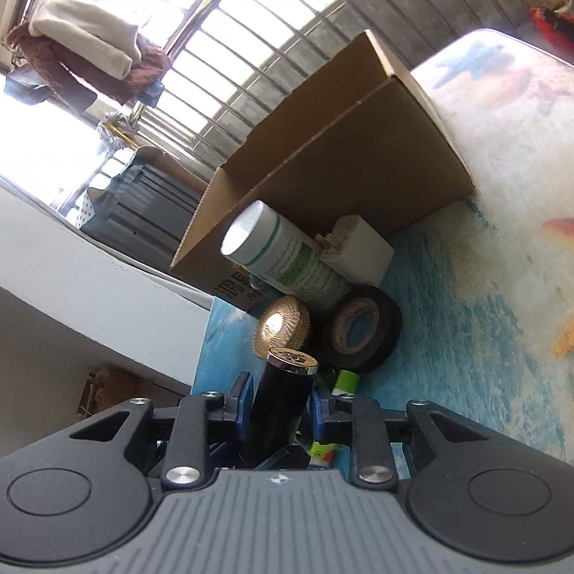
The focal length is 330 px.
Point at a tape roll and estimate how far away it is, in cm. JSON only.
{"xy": [362, 355], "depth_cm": 22.0}
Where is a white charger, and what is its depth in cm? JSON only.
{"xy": [354, 250], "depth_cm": 24.2}
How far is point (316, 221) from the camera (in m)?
0.270
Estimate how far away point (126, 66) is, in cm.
88.3
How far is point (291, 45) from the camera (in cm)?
123.8
